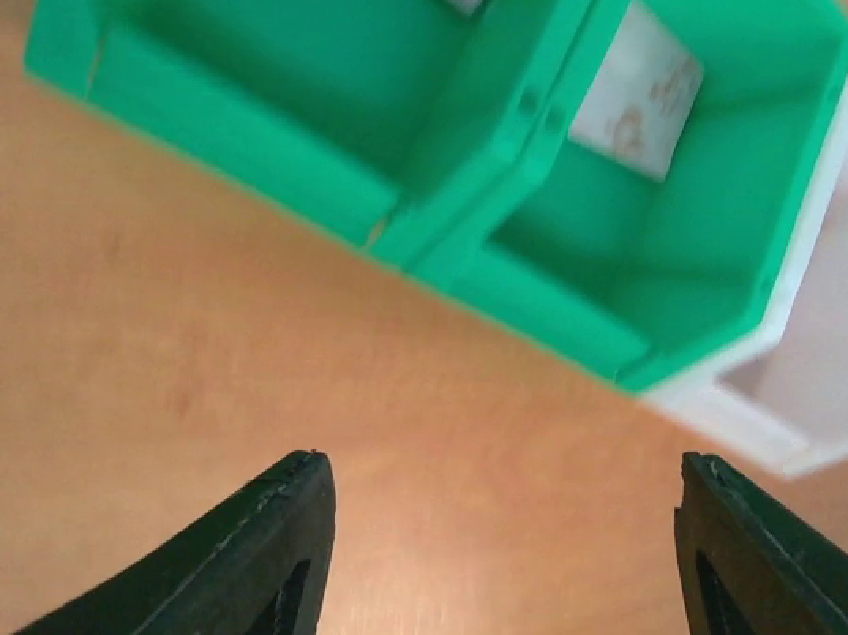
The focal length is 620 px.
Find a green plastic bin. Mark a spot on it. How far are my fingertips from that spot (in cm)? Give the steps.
Where the fingertips would meet: pixel (504, 486), depth ≈ 9.5 cm
Green plastic bin: pixel (250, 27), depth ≈ 21.2 cm
Forward = object depth - fingertip depth = 21.2 - 9.5 = 11.7 cm
Right of the fingertips ≈ -8.7 cm
Down from the fingertips ≈ -11.7 cm
Distance = sqrt(forward^2 + right^2 + down^2) = sqrt(11.7^2 + (-8.7)^2 + (-11.7)^2) = 18.7 cm
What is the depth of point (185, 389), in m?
0.209
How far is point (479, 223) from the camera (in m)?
0.193
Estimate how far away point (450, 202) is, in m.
0.188
